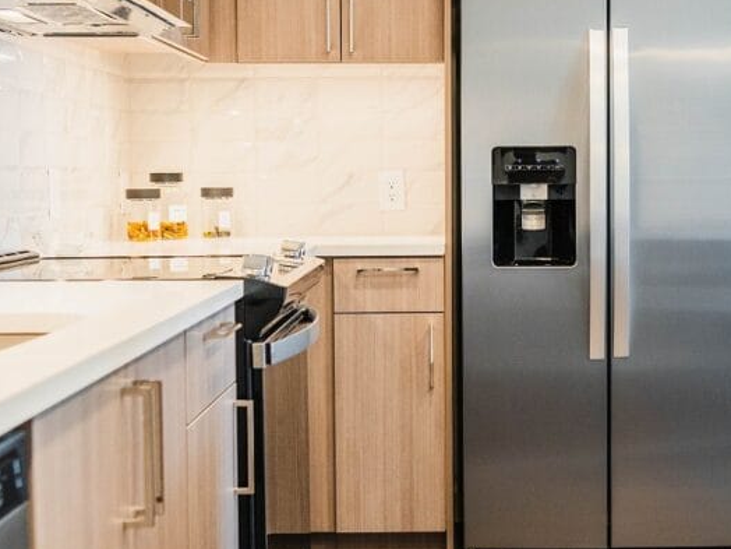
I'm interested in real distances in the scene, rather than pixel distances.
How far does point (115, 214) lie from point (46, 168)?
556mm

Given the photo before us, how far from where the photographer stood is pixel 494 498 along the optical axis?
120 inches

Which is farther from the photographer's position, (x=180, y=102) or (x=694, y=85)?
(x=180, y=102)

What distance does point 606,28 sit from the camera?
291 cm

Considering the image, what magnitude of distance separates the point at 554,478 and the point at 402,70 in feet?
4.64

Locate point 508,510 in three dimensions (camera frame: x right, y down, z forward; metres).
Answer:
(0.41, 0.66, 3.04)

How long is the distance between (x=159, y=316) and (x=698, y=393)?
1.89 meters

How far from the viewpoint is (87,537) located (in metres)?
1.29

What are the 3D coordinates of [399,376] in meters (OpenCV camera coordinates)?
(0.11, 0.29, 3.11)

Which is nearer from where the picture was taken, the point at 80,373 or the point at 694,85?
the point at 80,373

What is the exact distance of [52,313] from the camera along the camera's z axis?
158 cm

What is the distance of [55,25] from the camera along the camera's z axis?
2664 millimetres

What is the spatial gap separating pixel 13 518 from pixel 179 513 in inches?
24.3

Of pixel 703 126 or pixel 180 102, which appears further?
pixel 180 102

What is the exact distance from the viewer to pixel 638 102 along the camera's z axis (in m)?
2.91

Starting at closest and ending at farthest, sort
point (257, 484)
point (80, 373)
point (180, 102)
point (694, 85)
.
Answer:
point (80, 373), point (257, 484), point (694, 85), point (180, 102)

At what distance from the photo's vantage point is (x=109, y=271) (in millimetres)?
2306

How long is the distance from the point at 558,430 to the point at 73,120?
5.26 feet

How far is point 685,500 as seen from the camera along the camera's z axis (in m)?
2.97

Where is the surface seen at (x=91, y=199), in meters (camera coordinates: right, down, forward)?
(-0.78, -0.22, 3.27)

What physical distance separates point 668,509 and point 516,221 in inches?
35.8

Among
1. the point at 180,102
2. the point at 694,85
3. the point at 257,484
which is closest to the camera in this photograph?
the point at 257,484

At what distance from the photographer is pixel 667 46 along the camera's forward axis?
114 inches
